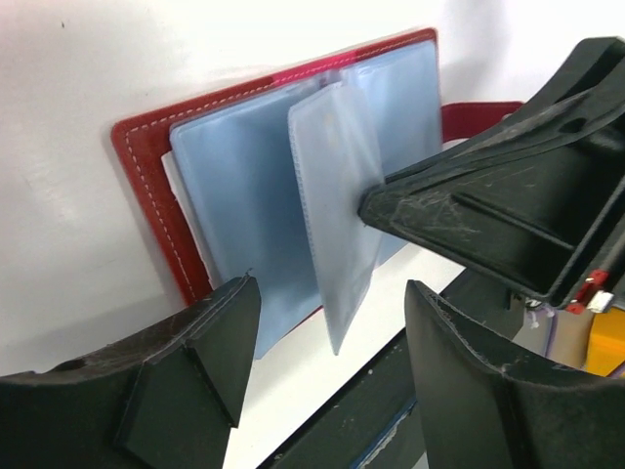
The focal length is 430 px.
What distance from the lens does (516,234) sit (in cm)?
15.8

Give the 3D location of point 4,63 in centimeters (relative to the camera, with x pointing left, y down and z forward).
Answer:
(7.1, -4.0, 10.4)

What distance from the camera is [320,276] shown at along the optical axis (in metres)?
0.15

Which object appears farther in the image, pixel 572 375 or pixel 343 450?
pixel 343 450

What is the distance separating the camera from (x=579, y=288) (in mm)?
150

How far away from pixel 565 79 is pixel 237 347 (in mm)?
161

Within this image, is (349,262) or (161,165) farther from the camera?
(349,262)

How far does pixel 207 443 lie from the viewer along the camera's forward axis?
0.10 metres

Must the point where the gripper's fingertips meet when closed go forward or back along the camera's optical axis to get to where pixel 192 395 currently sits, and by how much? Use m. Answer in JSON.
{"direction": "back", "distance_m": 0.060}

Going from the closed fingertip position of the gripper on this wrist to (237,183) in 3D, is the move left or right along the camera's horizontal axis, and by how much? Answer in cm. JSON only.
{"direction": "left", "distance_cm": 3.1}

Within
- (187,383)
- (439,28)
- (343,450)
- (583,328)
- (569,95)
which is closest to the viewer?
(187,383)

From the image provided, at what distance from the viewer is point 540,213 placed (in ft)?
0.51

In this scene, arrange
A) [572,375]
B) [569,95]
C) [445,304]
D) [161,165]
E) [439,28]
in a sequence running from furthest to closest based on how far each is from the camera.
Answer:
1. [439,28]
2. [569,95]
3. [161,165]
4. [445,304]
5. [572,375]

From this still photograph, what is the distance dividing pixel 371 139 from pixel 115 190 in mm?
101

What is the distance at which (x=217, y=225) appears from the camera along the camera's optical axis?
0.15 meters

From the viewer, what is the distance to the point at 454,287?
298 millimetres

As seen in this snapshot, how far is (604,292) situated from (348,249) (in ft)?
0.32

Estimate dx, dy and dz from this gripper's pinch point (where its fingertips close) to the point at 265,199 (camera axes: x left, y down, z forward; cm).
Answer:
(2.3, -3.1, 0.6)

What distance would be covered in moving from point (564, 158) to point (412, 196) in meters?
0.06

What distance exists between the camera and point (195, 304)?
0.12 meters

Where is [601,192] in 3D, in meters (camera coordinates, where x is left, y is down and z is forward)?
(-0.106, -0.015, 0.147)

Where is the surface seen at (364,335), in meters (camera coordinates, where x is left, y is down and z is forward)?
(-0.030, 0.057, 0.236)

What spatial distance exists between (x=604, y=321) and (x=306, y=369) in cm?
70.4

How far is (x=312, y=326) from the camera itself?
0.20 m

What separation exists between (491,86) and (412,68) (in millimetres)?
95

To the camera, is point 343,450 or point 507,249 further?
point 343,450

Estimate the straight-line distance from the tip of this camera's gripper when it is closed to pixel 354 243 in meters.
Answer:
0.03
